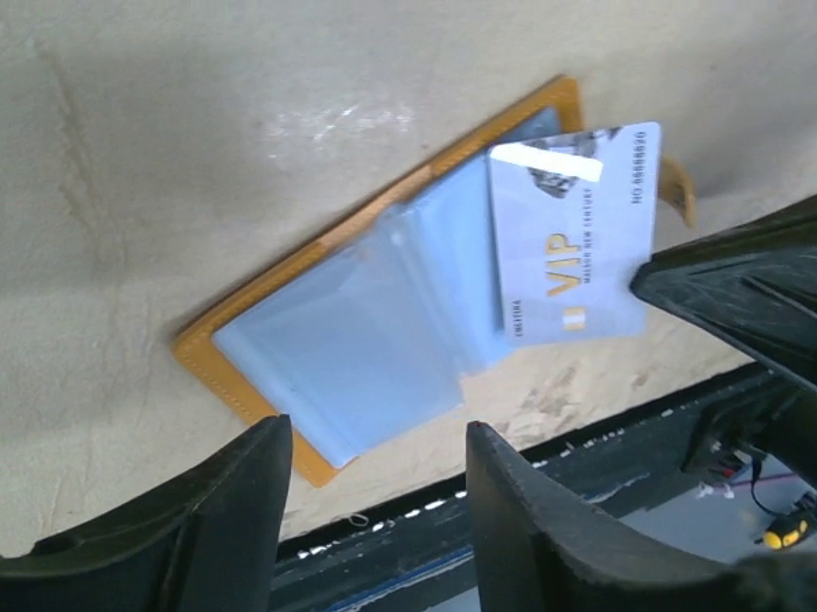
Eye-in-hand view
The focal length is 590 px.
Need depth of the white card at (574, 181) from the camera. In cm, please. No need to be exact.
20 centimeters
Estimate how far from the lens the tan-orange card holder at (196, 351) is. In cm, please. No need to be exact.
18 centimeters
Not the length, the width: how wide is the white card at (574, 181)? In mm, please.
54 millimeters
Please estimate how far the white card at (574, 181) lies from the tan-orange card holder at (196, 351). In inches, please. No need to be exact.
5 inches
